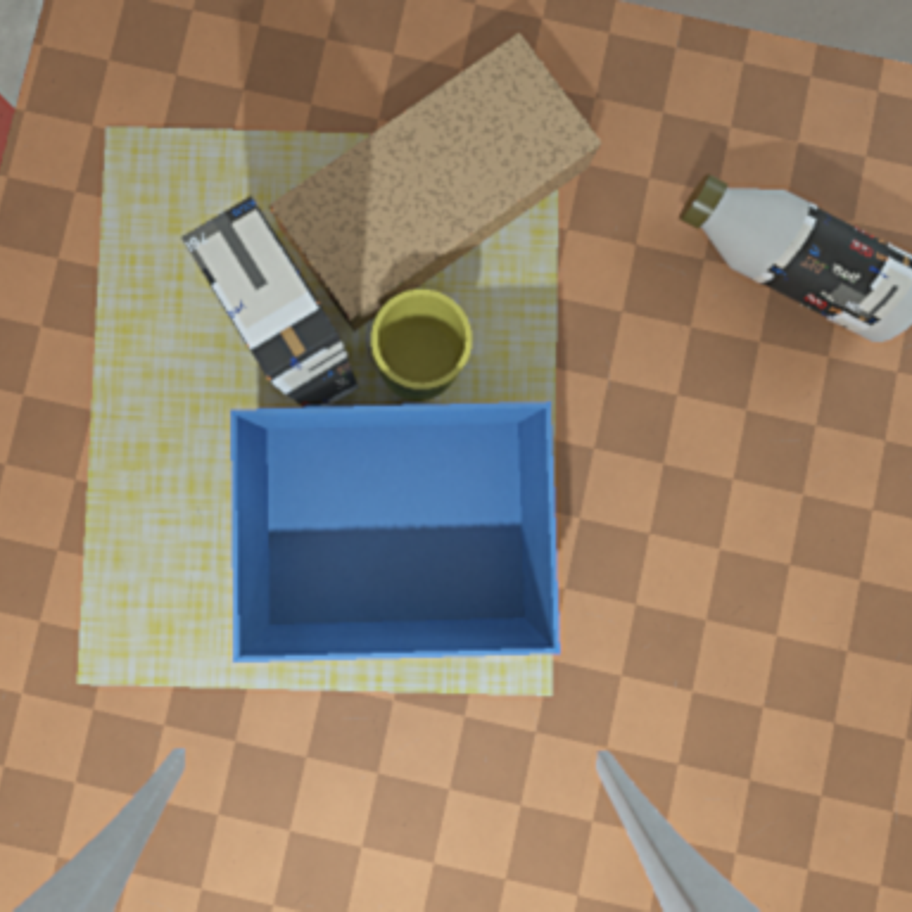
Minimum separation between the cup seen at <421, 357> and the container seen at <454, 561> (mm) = 12
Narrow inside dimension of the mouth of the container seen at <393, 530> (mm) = 126
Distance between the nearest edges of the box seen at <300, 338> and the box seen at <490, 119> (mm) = 14
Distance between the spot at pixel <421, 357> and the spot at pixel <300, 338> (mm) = 156
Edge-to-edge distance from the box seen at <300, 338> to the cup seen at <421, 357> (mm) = 15
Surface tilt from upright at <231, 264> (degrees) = 90
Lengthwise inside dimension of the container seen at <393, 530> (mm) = 163
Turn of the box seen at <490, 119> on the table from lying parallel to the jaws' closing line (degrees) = 36
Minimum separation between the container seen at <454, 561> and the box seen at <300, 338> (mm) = 5
